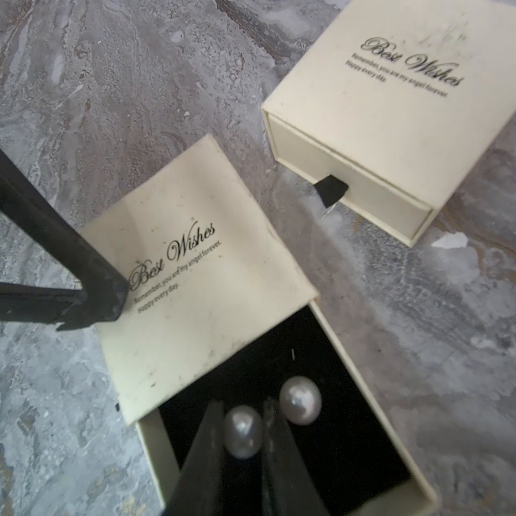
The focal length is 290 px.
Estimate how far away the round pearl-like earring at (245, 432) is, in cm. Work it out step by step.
Actual size ≈ 1.0 cm
Edges: (224, 432), (262, 432)
Size in the image = 262 - 224 = 38 px
Depth = focal length * actual size / size in the image = 290 * 1.0 / 38 = 7.6 cm
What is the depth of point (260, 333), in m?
0.094
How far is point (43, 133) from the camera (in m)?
0.220
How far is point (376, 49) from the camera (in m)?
0.116
